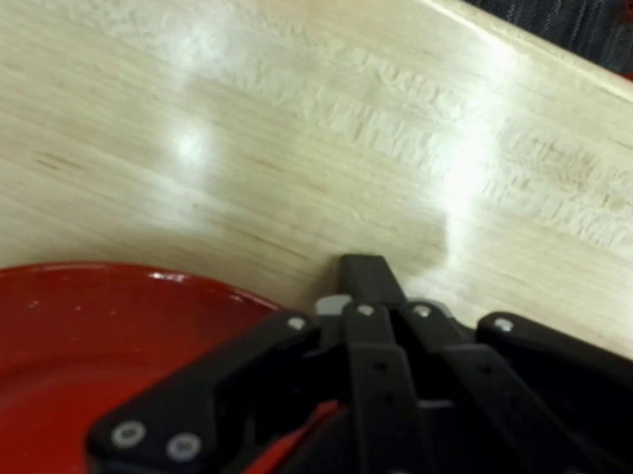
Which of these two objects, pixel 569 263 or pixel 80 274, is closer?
pixel 80 274

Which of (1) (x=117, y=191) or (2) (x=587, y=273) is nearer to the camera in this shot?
(1) (x=117, y=191)

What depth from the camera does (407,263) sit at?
17.3 cm

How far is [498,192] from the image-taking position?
16.9 centimetres

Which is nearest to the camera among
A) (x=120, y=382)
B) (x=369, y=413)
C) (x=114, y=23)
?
(x=369, y=413)

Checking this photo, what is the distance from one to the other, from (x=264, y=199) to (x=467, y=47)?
0.080 metres

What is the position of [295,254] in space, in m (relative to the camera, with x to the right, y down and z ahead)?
(-0.007, 0.006, 0.168)

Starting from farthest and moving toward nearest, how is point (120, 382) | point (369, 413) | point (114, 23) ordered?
point (120, 382) > point (114, 23) > point (369, 413)

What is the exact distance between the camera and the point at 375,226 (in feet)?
0.552

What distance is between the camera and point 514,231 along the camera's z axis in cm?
17.4

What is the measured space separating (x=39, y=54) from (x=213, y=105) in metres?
0.055

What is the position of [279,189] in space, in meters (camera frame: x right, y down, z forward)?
(-0.013, -0.016, 0.162)

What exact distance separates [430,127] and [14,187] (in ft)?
0.455

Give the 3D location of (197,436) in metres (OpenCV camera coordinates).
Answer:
(-0.021, 0.035, 0.084)

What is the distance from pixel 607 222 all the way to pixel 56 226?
18.9cm

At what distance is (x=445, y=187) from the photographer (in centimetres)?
16.7

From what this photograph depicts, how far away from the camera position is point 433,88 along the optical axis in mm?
158

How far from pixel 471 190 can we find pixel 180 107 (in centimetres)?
10.1

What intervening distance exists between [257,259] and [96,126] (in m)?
0.069

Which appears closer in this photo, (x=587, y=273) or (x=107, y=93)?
(x=107, y=93)

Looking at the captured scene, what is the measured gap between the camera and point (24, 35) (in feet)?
0.467

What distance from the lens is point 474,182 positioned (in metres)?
0.168

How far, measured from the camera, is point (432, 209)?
169mm
